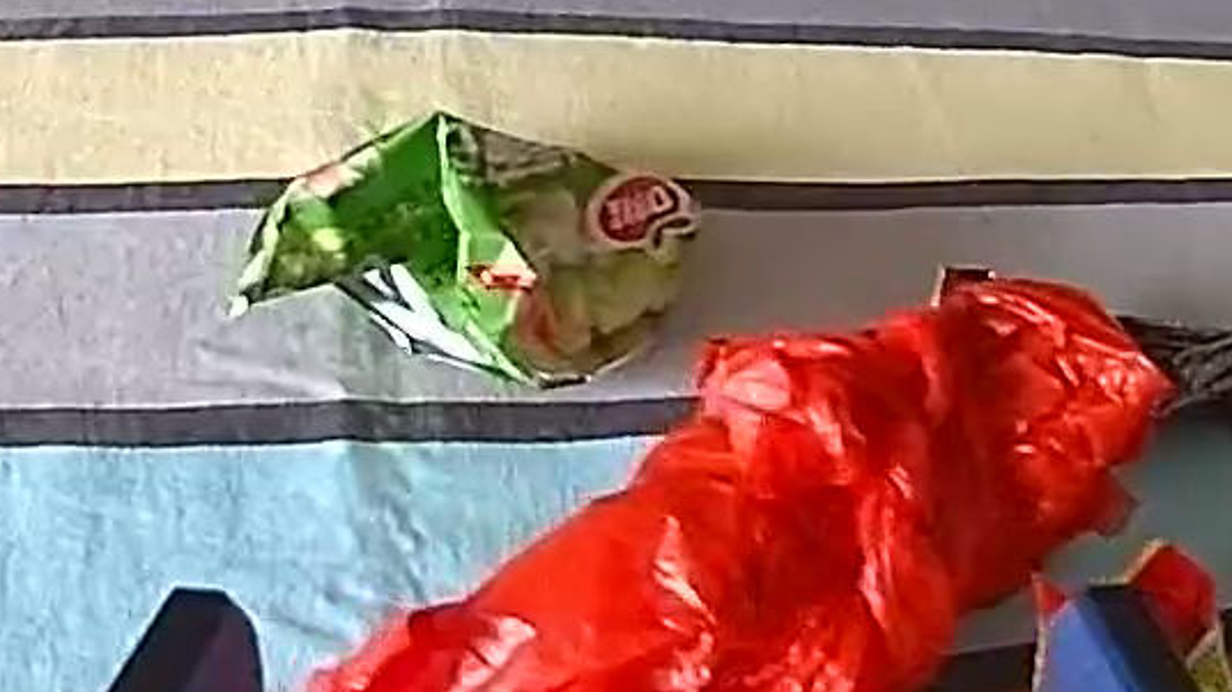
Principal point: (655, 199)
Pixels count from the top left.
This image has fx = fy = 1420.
Q1. Tell me the x, y and z of the green snack packet as seen from the camera, in cm, with x right, y down, z forward.
A1. (-1.6, 0.3, 19.7)

